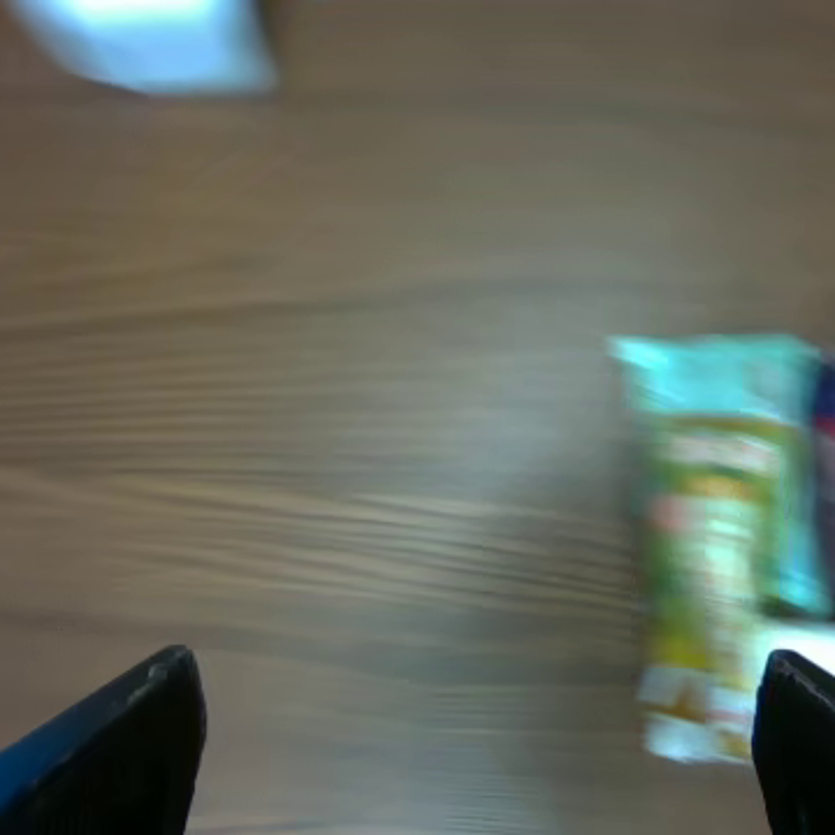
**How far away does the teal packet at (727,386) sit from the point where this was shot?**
About 35.1 cm

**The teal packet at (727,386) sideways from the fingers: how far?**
Right 11.6 cm

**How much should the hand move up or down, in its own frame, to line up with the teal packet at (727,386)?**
Down 6.3 cm

